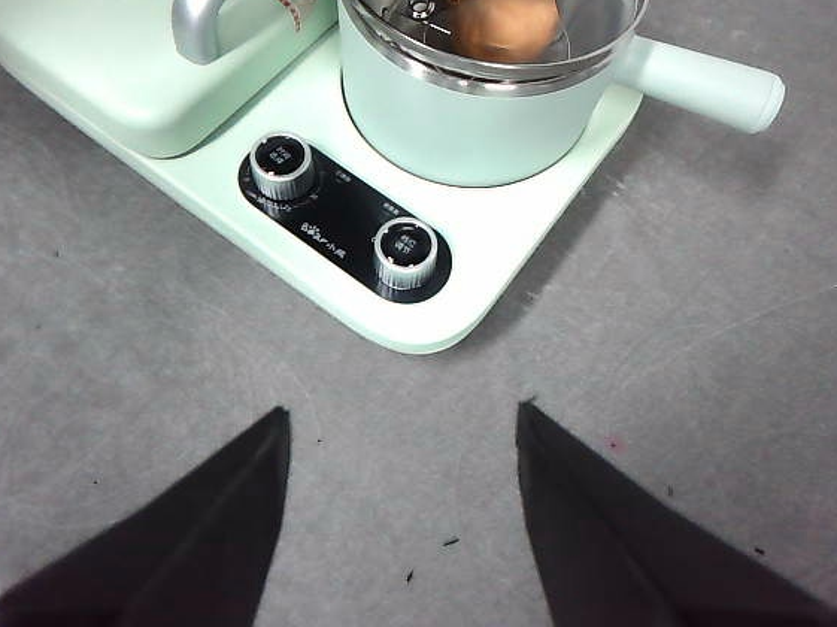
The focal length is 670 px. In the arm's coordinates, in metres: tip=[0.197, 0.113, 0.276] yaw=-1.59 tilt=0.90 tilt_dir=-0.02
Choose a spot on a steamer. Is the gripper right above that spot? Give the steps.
Steamer: at (487, 120)
Going straight down, the gripper lands at: (394, 580)
Gap right in the picture ≈ 0.040 m
Gap up in the picture ≈ 0.189 m
Picture right, in the arm's axes = (cos(yaw), sin(yaw)) = (cos(-1.59), sin(-1.59)) = (-0.019, -1.000)
Picture up, in the arm's axes = (-sin(yaw), cos(yaw)) = (1.000, -0.019)
Move = gap right × picture right + gap up × picture up = 0.040 × (-0.019, -1.000) + 0.189 × (1.000, -0.019) = (0.188, -0.044) m
Goal = tip + move = (0.197, 0.113) + (0.188, -0.044) = (0.385, 0.069) m
Distance to move = √(0.188² + (-0.044)²) = 0.193 m
Lined up (within 0.02 m)? 0.193 ≥ 0.02, so no
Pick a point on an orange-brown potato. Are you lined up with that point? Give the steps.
Orange-brown potato: at (502, 3)
Going straight down, the gripper lands at: (394, 580)
Gap right in the picture ≈ 0.049 m
Gap up in the picture ≈ 0.248 m
Picture right, in the arm's axes = (cos(yaw), sin(yaw)) = (cos(-1.59), sin(-1.59)) = (-0.019, -1.000)
Picture up, in the arm's axes = (-sin(yaw), cos(yaw)) = (1.000, -0.019)
Move = gap right × picture right + gap up × picture up = 0.049 × (-0.019, -1.000) + 0.248 × (1.000, -0.019) = (0.247, -0.054) m
Goal = tip + move = (0.197, 0.113) + (0.247, -0.054) = (0.444, 0.059) m
Distance to move = √(0.247² + (-0.054)²) = 0.253 m
Lined up (within 0.02 m)? 0.253 ≥ 0.02, so no
